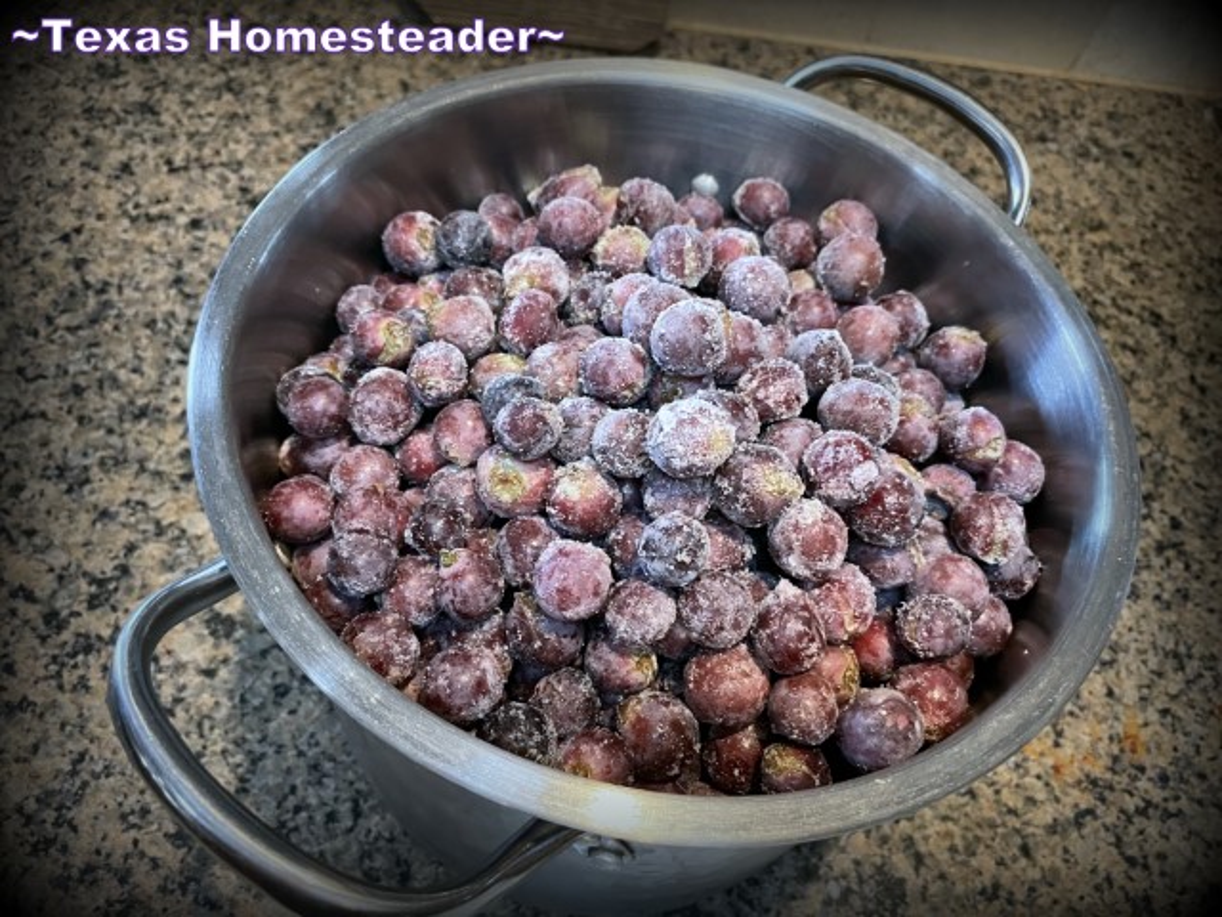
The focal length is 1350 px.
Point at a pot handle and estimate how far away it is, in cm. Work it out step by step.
Position in the image: (944, 102)
Opposite edges: (825, 58), (1030, 169)
Span in pixels = √((1030 − 825)² + (169 − 58)²) = 233 px
Real span ≈ 8.7 cm
Depth = focal length × real span / span in pixels = 1350 × 8.7 / 233 = 50.4 cm
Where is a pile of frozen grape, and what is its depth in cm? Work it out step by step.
Position in the image: (657, 486)
Opposite edges: (279, 388), (1035, 577)
Span in pixels = √((1035 − 279)² + (577 − 388)²) = 779 px
Real span ≈ 24.3 cm
Depth = focal length × real span / span in pixels = 1350 × 24.3 / 779 = 42.1 cm
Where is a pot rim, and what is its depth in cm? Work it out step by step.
Position in the image: (554, 784)
Opposite edges: (195, 379), (1081, 677)
Span in pixels = √((1081 − 195)² + (677 − 379)²) = 935 px
Real span ≈ 25.8 cm
Depth = focal length × real span / span in pixels = 1350 × 25.8 / 935 = 37.3 cm
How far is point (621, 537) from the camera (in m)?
0.410
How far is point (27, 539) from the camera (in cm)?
54.3
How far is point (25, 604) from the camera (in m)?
0.528
